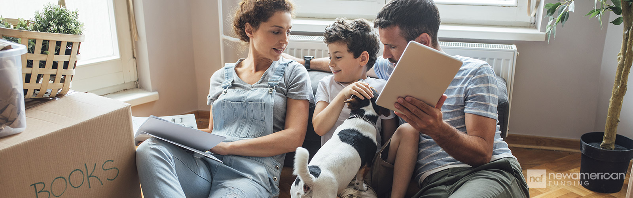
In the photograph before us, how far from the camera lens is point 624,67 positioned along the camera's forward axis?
1.76 metres

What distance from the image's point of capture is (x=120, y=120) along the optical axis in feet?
3.59

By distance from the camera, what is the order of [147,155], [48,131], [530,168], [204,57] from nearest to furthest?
[48,131], [147,155], [530,168], [204,57]

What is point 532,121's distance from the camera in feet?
7.80

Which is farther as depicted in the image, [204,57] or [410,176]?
[204,57]

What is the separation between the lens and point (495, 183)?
1170 mm

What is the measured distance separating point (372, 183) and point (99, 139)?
0.83 m

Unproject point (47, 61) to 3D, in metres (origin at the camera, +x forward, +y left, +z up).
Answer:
(1.02, 0.67, 0.09)

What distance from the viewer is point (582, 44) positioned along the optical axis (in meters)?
2.16

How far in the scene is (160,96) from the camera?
254 centimetres

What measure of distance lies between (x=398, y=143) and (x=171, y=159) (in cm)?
70

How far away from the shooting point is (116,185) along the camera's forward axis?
1119 millimetres

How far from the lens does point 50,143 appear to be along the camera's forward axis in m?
0.94

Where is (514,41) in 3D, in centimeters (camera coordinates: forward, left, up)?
(224, -107, 31)

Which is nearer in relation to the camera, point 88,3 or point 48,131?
point 48,131

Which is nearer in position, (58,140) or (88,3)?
(58,140)

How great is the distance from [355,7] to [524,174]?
129cm

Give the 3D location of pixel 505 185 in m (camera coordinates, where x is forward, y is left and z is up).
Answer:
(1.18, -0.54, -0.25)

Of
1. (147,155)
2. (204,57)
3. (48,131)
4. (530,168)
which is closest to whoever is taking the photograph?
(48,131)

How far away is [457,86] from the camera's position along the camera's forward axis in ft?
4.29

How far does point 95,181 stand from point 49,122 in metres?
0.19

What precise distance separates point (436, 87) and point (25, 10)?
191 centimetres

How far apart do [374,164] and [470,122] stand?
0.33 m
